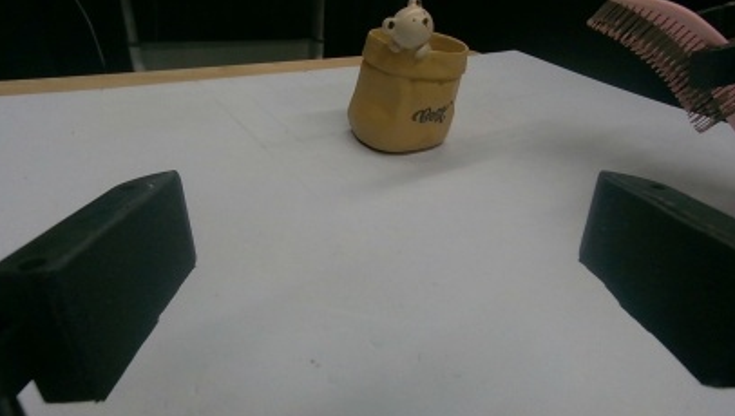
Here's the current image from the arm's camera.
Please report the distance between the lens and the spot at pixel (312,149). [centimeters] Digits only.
29.6
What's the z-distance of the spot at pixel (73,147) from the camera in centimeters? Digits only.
25.6
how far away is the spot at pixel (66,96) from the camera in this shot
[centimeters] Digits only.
31.5
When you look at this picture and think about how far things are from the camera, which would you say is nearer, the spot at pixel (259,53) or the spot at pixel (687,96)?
spot at pixel (687,96)
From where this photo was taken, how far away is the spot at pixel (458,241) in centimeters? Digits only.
22.6
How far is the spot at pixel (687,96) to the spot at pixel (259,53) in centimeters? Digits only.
170.8
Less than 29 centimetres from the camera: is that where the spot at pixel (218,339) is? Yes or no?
yes
